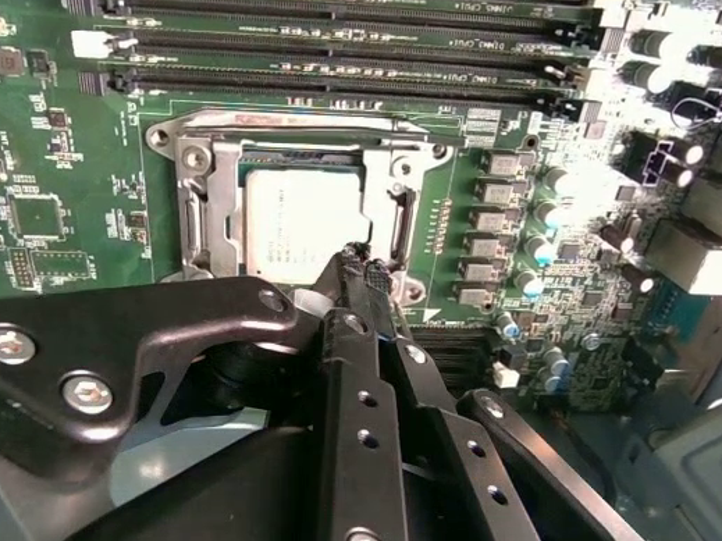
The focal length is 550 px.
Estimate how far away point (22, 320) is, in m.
0.080
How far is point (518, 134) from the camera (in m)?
0.187
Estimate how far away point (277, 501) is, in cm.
7.6
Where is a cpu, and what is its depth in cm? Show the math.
Pixel: (291, 225)
Opposite edges: (247, 226), (370, 224)
Size in the image = √((370 - 247)² + (226 - 224)²) = 123 px
True size ≈ 4.3 cm
Depth = focal length × true size / size in the image = 550 × 4.3 / 123 = 19.2 cm
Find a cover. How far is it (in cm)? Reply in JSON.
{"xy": [210, 196], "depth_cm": 18.5}
